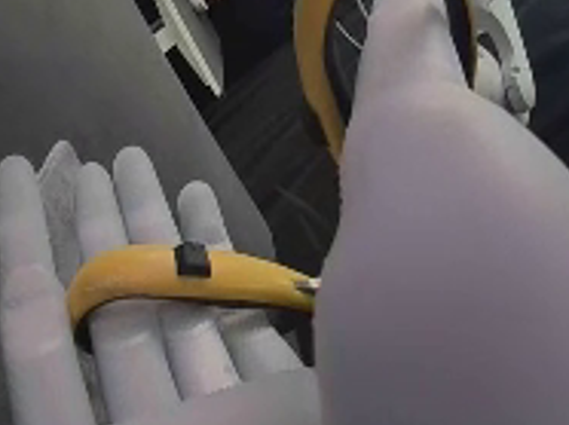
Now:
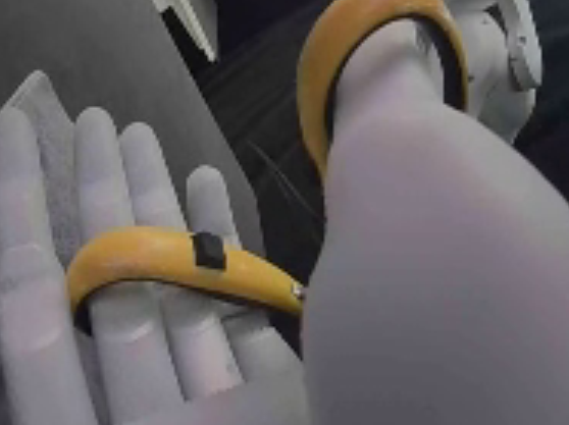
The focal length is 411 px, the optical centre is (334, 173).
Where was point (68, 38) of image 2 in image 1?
[87, 102]
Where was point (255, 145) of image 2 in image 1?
[265, 176]
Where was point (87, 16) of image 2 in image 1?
[102, 77]
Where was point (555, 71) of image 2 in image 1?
[552, 83]
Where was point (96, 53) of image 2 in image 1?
[113, 113]
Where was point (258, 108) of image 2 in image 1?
[266, 139]
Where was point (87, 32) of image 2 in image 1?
[103, 92]
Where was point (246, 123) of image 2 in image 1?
[255, 155]
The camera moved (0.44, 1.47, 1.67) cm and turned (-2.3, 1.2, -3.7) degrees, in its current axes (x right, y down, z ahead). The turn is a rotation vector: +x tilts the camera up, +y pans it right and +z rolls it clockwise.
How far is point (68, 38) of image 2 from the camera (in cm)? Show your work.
Match in image 1: (87, 102)
Lens distortion: too large to triangulate
Depth ≈ 30.2 cm
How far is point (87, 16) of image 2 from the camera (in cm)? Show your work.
Match in image 1: (102, 77)
Lens distortion: too large to triangulate
Depth ≈ 35.3 cm
